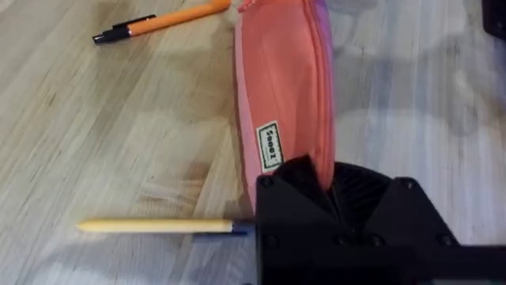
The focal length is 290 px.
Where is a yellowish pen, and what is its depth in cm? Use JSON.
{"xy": [154, 226], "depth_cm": 22.0}
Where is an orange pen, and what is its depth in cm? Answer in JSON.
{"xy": [162, 20], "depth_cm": 28.8}
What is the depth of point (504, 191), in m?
0.308
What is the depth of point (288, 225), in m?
0.113
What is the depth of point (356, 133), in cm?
29.7
